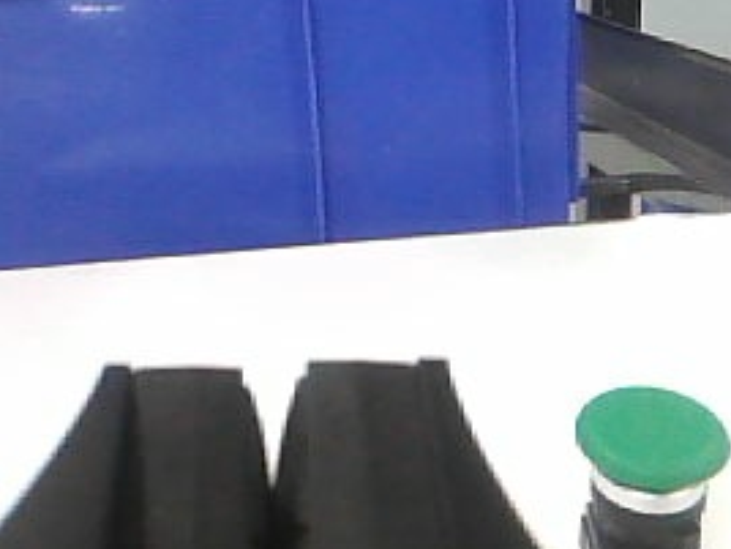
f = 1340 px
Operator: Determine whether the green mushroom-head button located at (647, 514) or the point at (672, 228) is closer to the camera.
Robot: The green mushroom-head button located at (647, 514), I think.
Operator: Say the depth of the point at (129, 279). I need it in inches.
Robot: Depth: 22.9 inches.
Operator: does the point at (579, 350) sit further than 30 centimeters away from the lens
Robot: yep
